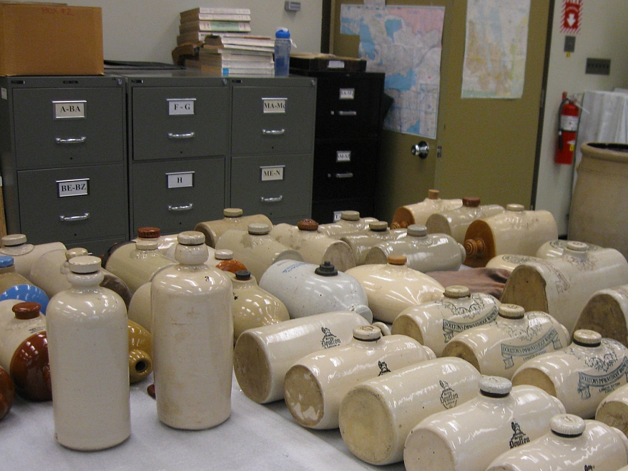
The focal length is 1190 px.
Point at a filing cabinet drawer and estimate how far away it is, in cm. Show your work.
Pixel: (73, 203)
Edge pixels: (18, 207), (127, 200)
Size in the image = √((127 - 18)² + (207 - 200)²) = 109 px
Real size ≈ 41.6 cm
Depth = focal length · real size / size in the image = 1190 · 41.6 / 109 = 454.2 cm
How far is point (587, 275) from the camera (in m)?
3.295
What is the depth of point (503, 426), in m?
2.686
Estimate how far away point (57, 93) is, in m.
4.373
